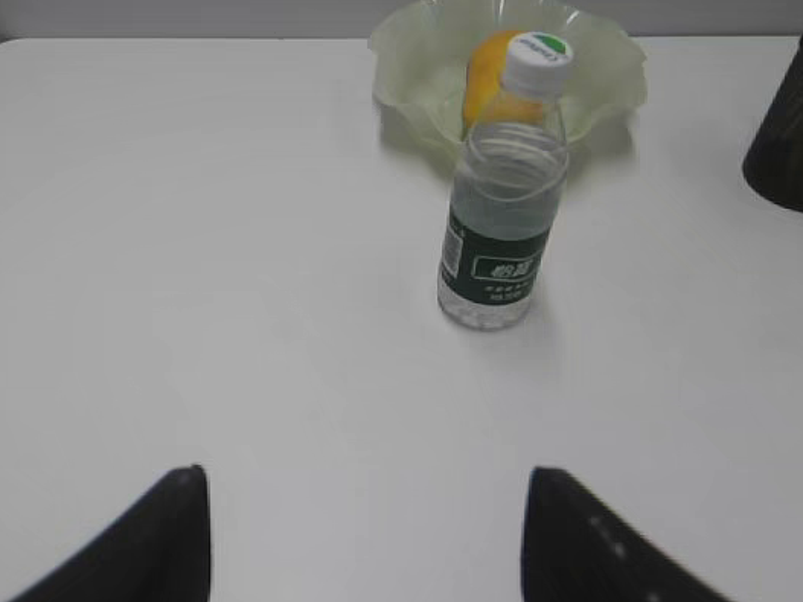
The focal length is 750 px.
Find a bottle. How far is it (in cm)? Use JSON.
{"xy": [511, 168], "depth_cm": 37.1}
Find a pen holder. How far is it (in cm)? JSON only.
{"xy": [790, 163], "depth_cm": 52.4}
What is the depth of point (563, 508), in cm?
10.1
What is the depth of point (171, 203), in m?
0.53
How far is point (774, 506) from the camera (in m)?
0.38
